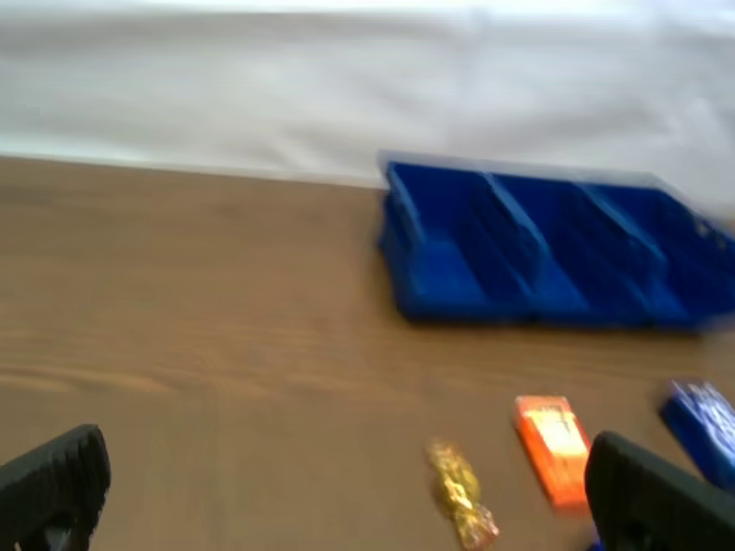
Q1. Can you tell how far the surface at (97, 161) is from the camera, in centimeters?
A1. Around 55.3cm.

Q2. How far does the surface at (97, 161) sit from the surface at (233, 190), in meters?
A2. Around 0.165m.

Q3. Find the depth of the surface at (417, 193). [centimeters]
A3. Around 48.3cm.

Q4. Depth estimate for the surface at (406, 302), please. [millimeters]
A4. Around 387mm.

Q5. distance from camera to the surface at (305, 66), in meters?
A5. Around 0.519m.

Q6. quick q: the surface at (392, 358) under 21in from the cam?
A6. Yep.

